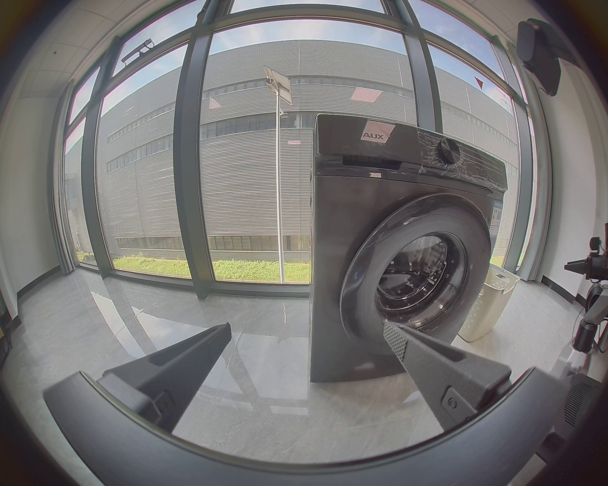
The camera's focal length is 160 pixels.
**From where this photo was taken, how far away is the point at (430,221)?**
Depth: 314 millimeters.

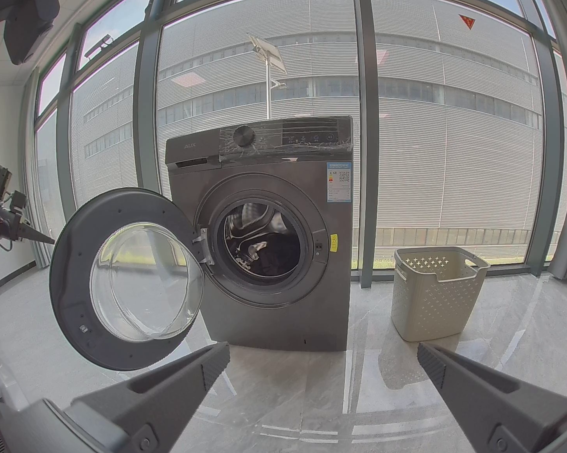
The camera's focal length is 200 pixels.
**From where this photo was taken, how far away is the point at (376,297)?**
Depth: 1012 millimeters.

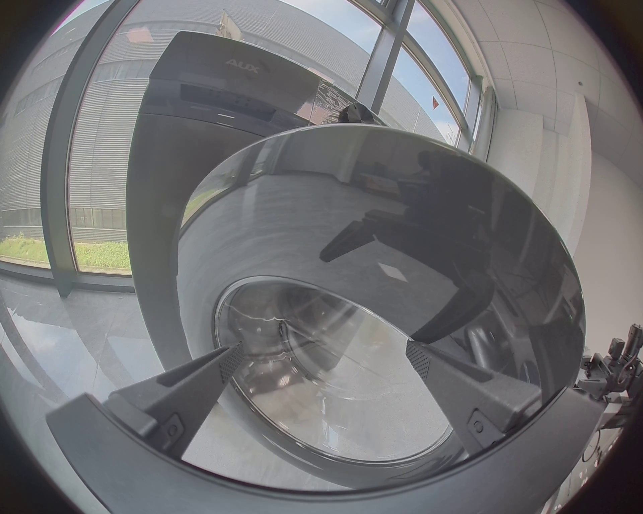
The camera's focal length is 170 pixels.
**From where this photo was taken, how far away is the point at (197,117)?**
Depth: 138 millimeters.

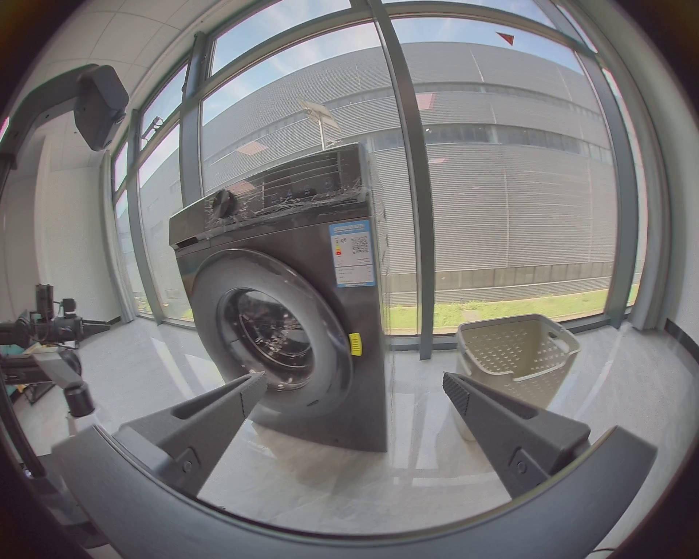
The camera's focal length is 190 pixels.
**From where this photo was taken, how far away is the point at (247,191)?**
Depth: 317 millimeters.

